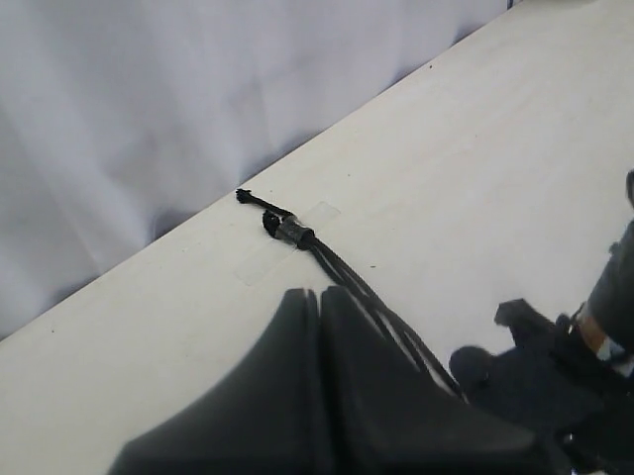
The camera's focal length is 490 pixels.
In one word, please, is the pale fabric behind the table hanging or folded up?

Hanging

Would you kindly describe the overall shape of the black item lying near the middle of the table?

It is long and thin, like a cord.

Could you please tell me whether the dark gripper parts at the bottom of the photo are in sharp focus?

No, the dark gripper parts at the bottom look blurry.

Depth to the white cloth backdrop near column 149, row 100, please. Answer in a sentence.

The distance between the lens and the white cloth backdrop near column 149, row 100 is 476 mm.

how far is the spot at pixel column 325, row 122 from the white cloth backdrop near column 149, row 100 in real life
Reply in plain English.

Straight-line distance, the white cloth backdrop near column 149, row 100 to the spot at pixel column 325, row 122: 271 mm.

